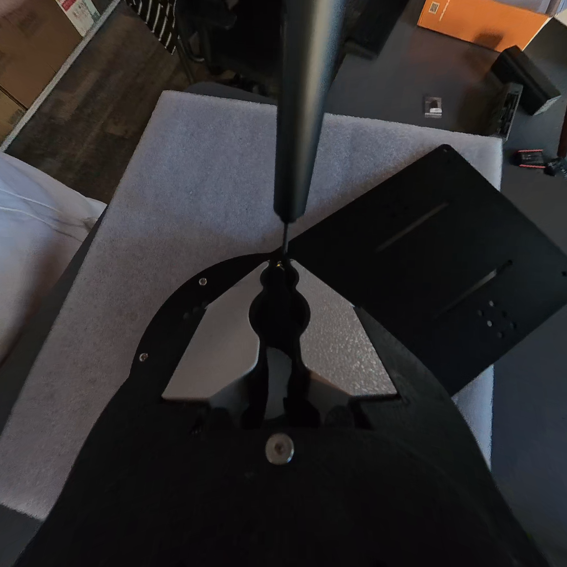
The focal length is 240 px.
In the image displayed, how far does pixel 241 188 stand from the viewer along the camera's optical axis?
0.181m

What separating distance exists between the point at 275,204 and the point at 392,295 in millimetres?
93

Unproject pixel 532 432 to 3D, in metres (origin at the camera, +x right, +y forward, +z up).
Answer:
(0.141, 0.135, -0.085)

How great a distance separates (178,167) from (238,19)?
1434 mm

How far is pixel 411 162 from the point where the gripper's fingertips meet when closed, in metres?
0.128

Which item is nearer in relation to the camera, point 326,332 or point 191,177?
point 326,332

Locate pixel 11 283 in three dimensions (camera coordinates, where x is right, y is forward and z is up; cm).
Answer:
(-20.1, 17.6, 0.0)

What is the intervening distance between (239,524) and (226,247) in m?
0.150

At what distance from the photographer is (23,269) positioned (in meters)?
0.183

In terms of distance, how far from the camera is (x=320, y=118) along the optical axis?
0.083 metres

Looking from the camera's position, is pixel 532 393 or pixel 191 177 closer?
pixel 532 393

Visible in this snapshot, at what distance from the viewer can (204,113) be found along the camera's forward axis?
20.0 centimetres

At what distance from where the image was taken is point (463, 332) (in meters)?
0.143

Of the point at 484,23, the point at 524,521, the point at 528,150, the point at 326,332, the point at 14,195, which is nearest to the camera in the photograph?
the point at 326,332

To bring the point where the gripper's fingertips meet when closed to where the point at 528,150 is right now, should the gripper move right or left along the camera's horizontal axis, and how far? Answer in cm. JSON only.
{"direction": "right", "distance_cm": 58.1}

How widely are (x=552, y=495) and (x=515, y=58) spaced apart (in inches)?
36.32

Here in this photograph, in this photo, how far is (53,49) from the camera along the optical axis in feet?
5.405

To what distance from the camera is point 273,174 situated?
183 mm

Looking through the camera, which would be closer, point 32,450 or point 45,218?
point 32,450

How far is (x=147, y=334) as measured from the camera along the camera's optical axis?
14.7 cm

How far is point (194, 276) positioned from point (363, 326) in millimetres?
113

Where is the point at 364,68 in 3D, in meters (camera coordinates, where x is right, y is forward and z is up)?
(0.226, 0.661, 0.598)

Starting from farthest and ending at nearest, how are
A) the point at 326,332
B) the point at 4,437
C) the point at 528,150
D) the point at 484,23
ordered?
the point at 484,23 → the point at 528,150 → the point at 4,437 → the point at 326,332

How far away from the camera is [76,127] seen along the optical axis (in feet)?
5.252

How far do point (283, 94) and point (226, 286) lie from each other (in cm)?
10.6

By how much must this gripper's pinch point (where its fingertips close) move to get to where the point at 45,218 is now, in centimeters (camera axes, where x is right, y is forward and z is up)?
(-20.5, 5.3, 4.3)

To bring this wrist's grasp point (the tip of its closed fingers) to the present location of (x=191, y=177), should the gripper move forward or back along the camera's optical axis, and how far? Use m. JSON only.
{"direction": "forward", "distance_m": 0.033}
